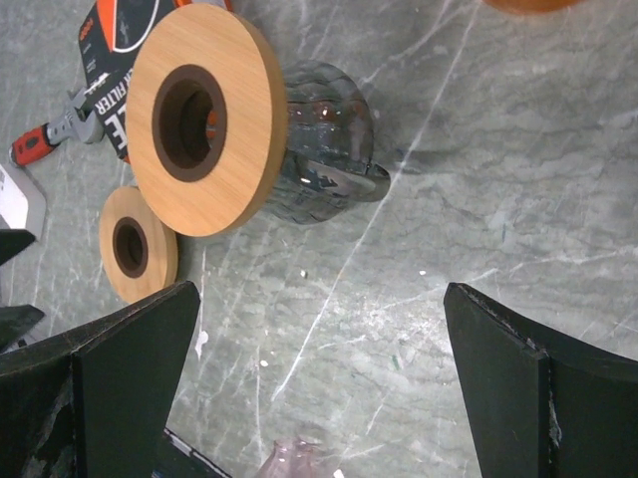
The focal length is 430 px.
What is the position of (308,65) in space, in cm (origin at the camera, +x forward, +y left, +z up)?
(27.5, 0.7, 11.1)

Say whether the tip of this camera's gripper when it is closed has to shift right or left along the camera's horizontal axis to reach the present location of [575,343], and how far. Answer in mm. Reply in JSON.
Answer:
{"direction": "right", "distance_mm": 54}

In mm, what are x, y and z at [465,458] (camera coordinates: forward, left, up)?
(274, -94, -142)

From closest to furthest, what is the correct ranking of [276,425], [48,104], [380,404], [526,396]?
[526,396] → [380,404] → [276,425] → [48,104]

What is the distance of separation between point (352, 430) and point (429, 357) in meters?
0.094

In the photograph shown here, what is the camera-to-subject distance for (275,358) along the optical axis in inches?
14.41

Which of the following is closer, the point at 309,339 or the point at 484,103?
the point at 484,103

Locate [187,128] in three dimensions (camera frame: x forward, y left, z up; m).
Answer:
(0.253, 0.076, 0.064)

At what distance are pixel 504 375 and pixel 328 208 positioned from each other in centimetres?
19.7

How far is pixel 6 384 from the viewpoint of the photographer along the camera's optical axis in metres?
0.067

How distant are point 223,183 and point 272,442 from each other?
262mm

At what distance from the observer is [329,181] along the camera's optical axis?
21.8 cm

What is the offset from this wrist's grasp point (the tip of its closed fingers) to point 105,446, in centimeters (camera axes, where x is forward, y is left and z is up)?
(-5.6, 4.6, -2.6)

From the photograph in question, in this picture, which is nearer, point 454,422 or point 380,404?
point 454,422

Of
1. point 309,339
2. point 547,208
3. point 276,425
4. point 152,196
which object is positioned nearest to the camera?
point 547,208

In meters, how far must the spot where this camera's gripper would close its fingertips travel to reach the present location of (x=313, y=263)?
0.180

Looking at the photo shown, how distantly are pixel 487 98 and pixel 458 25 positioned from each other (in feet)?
0.153

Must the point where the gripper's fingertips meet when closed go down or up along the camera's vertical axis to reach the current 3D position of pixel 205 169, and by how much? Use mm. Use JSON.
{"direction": "up", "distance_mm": 54}

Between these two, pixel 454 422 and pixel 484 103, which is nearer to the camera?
pixel 484 103

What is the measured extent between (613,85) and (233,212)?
198 millimetres

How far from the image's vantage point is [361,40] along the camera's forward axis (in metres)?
0.284

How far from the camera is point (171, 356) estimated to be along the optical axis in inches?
5.12

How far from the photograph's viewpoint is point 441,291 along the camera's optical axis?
0.889 feet

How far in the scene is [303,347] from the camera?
34.6 cm

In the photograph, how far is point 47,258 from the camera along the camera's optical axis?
1.999 ft

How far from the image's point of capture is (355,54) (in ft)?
0.944

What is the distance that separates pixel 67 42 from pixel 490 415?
23.41 inches
